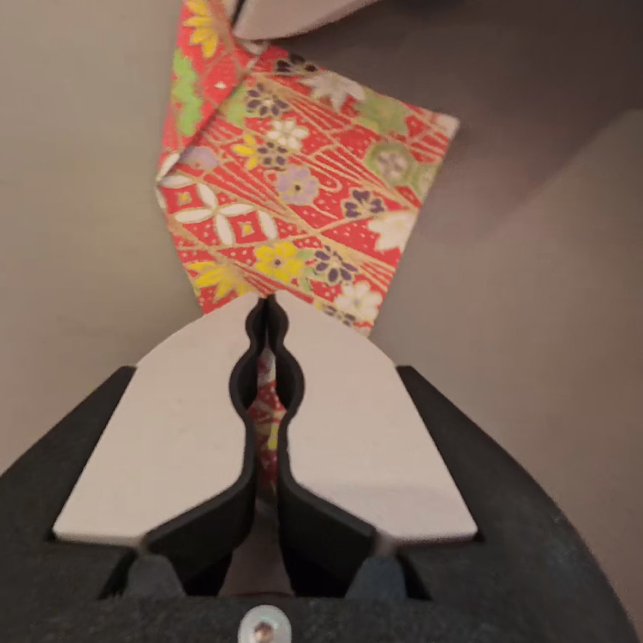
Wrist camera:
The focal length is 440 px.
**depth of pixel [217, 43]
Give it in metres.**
Around 0.153 m.

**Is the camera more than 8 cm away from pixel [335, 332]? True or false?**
true

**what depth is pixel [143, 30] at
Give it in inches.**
Somewhere near 5.8 in.

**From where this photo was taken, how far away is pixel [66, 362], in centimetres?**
13.0 cm from the camera.

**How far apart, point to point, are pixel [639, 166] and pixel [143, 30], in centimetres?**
It comes to 18.9 cm.

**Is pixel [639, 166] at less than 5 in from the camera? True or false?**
false

